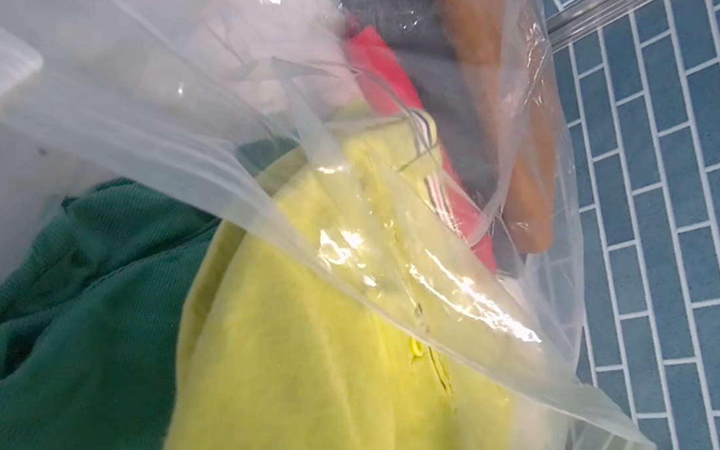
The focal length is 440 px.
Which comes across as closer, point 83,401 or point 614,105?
point 83,401

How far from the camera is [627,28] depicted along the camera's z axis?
0.678 metres

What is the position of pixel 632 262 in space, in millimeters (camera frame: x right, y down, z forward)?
(382, 51, 608)

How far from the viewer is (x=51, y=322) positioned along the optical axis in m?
0.153

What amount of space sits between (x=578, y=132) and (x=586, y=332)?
28.4 centimetres

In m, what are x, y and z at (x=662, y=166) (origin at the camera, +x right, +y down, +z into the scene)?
(0.413, -0.070, 0.609)

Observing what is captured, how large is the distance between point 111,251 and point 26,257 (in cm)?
3.1

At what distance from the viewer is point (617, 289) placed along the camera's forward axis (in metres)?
0.611

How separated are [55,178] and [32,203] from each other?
1.4 centimetres

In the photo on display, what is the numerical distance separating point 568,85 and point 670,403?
0.461 meters

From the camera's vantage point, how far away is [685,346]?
0.544m

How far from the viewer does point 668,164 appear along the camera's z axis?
60.5 centimetres

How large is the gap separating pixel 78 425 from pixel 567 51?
0.789 m

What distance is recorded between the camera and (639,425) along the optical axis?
21.89 inches

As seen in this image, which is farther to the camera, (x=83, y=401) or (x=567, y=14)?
(x=567, y=14)

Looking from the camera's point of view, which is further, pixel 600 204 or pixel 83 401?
pixel 600 204

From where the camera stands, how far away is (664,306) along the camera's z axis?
570 millimetres

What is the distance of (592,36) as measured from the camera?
71.2cm

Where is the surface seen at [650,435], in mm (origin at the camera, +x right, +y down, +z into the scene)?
(390, 262, 545)

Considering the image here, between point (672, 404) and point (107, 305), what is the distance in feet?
2.150

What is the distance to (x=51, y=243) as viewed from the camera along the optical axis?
17.7 cm
